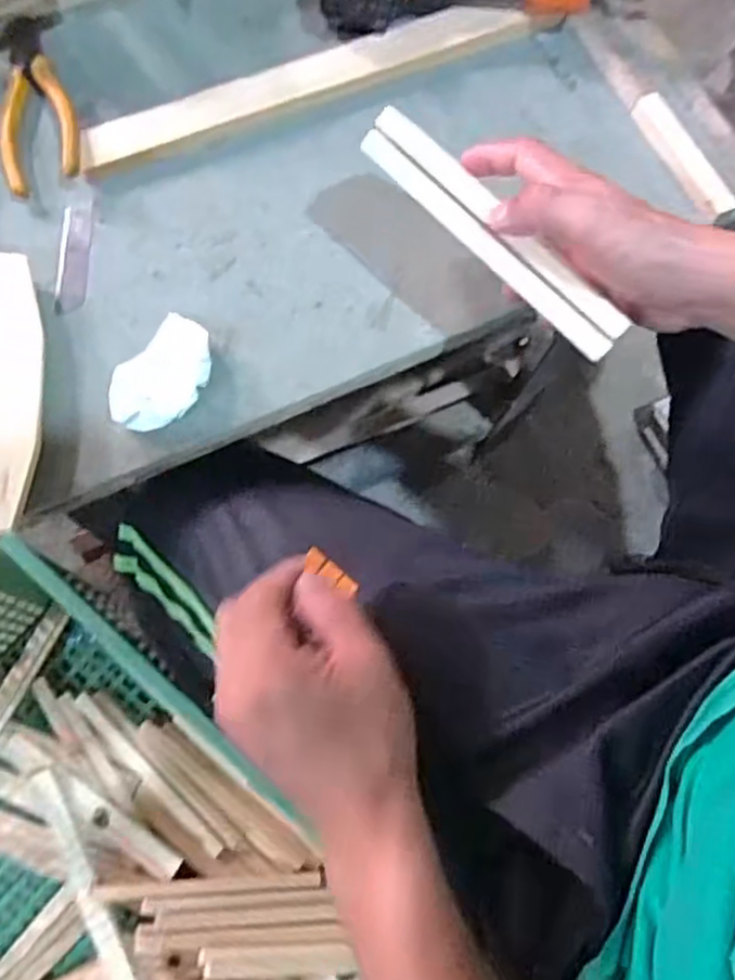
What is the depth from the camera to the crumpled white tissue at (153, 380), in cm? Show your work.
Opposite edges: (207, 331), (115, 423)
Actual size across the line of sight ~ 8.3 cm
Size in the image = sqrt((207 - 115)**2 + (423 - 331)**2) = 130 px
Focal length ~ 740 px
Depth = focal length * actual size / size in the image = 740 * 8.3 / 130 = 47.2 cm
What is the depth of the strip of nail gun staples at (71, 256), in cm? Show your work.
Opposite edges: (80, 201), (69, 313)
Actual size across the line of sight ~ 7.6 cm
Size in the image = sqrt((80 - 69)**2 + (313 - 201)**2) = 113 px
Depth = focal length * actual size / size in the image = 740 * 7.6 / 113 = 49.8 cm
